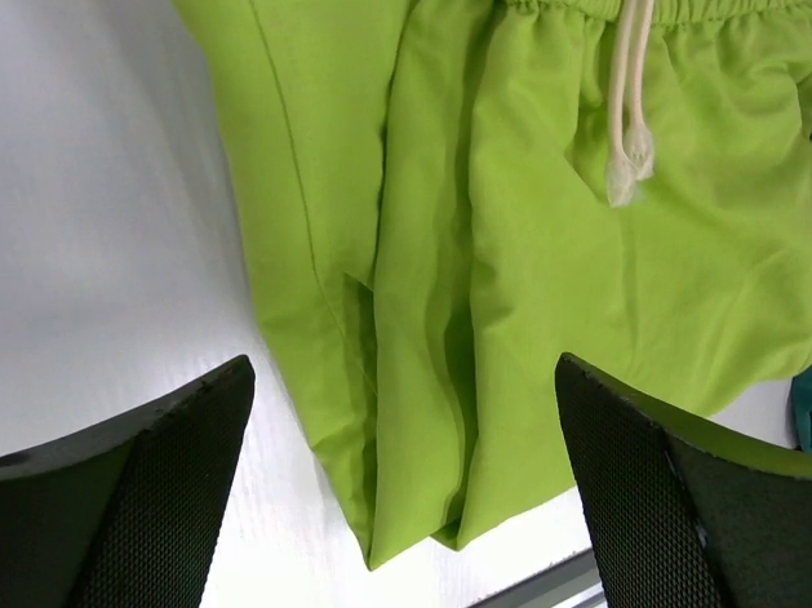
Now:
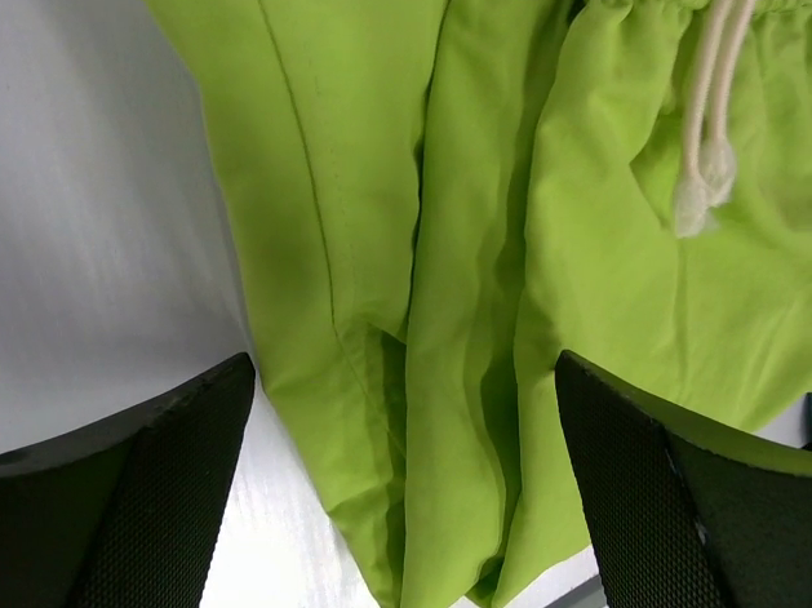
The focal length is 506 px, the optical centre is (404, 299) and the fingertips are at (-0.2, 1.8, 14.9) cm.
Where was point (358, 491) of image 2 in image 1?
[337, 427]
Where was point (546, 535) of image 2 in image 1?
[502, 473]
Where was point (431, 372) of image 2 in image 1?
[395, 314]
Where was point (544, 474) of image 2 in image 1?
[496, 413]
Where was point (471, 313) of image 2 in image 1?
[430, 266]
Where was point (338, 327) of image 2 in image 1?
[319, 274]
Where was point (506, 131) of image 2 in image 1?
[451, 113]
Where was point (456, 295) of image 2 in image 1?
[414, 248]
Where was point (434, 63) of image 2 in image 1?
[393, 62]
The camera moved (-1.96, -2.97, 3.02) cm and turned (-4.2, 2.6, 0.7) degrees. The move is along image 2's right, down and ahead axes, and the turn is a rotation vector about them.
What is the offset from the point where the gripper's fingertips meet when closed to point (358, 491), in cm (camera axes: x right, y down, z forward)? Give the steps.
In image 1: (337, 427)
Lens distortion: small
With the camera's turn undone = (337, 427) rotated by (4.2, -2.6, -0.7) degrees = (316, 390)
Disparity in y = 390 - 491 = -101 px
Pixels from centre = 390 - 299 = 91 px
Depth = (focal length * move down - pixels from centre * move ahead) / disparity = (506 * (-2.97) - 91 * 3.02) / (-101) = (-1502.82 - 274.82) / (-101) = -1777.64 / (-101) = 17.6 cm
Right of the camera = (x - centre x) * depth / focal length = (358 - 404) * 17.6 / 506 = -1.6 cm
Down from the camera = (y - centre y) * depth / focal length = (491 - 299) * 17.6 / 506 = 6.7 cm
From the fingertips = (right, down, depth) - fingertips = (-1.6, 6.7, 17.6) - (-0.2, 1.8, 14.9) = (-1.4, 4.9, 2.7) cm
Between the fingers? no
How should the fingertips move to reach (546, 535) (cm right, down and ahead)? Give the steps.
In image 1: (502, 473)
Lens distortion: small
With the camera's turn undone = (502, 473) rotated by (4.2, -2.6, -0.7) degrees = (478, 430)
Disparity in y = 430 - 535 = -105 px
Pixels from centre = 430 - 299 = 131 px
Depth = (focal length * move down - pixels from centre * move ahead) / disparity = (506 * (-2.97) - 131 * 3.02) / (-105) = (-1502.82 - 395.62) / (-105) = -1898.44 / (-105) = 18.1 cm
Right of the camera = (x - centre x) * depth / focal length = (546 - 404) * 18.1 / 506 = 5.1 cm
Down from the camera = (y - centre y) * depth / focal length = (535 - 299) * 18.1 / 506 = 8.4 cm
From the fingertips = (right, down, depth) - fingertips = (5.1, 8.4, 18.1) - (-0.2, 1.8, 14.9) = (5.3, 6.6, 3.2) cm
Between the fingers? no
